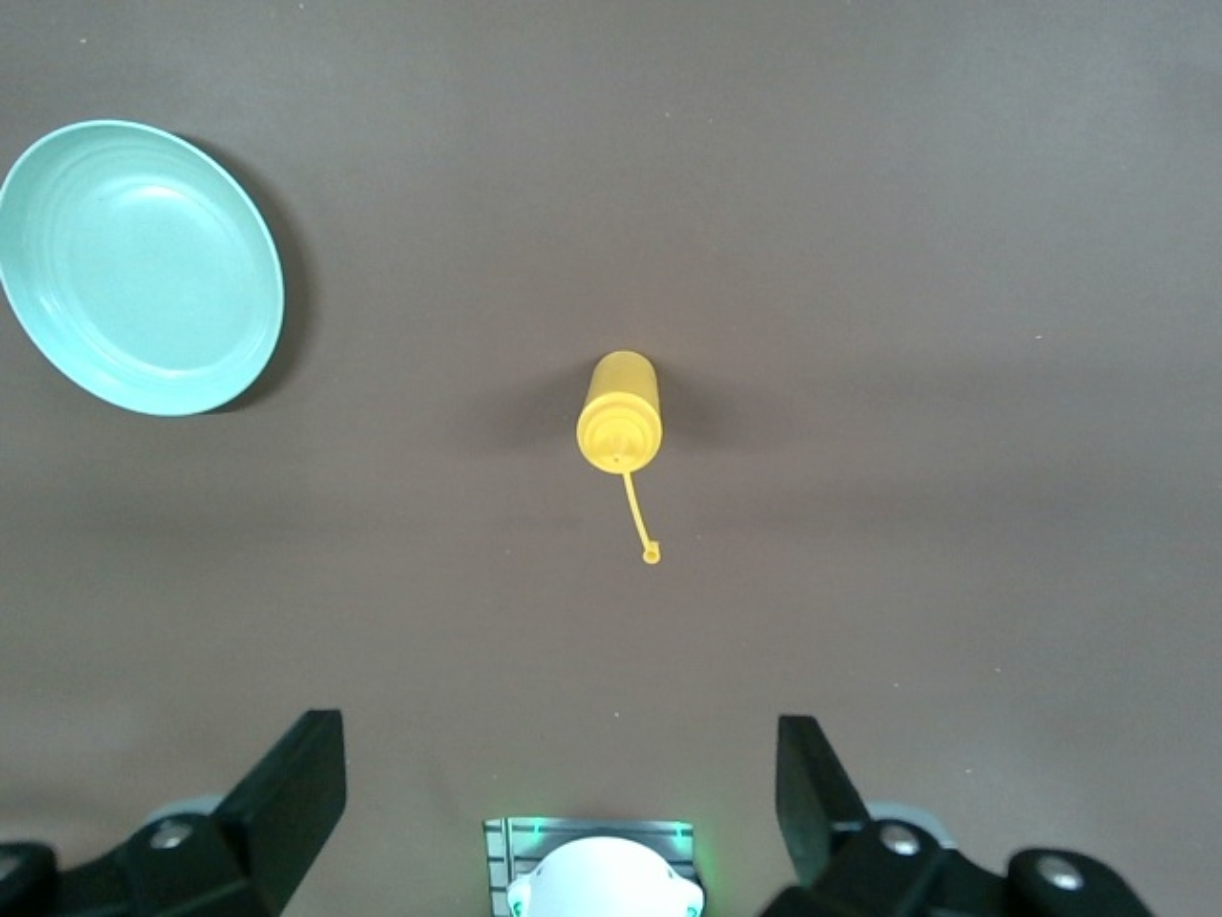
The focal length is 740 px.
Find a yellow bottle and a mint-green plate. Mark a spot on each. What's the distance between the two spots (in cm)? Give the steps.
Yellow bottle: pixel (621, 415), depth: about 40.6 cm
Mint-green plate: pixel (142, 277), depth: about 52.7 cm
Difference across the image: about 36.0 cm
Depth difference = 52.7 - 40.6 = 12.1 cm
Straight-line distance = sqrt(difference across the image^2 + depth difference^2) = sqrt(36.0^2 + 12.1^2) = 38.0 cm
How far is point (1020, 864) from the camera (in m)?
0.098
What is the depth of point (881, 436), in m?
0.553
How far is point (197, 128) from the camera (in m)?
0.497
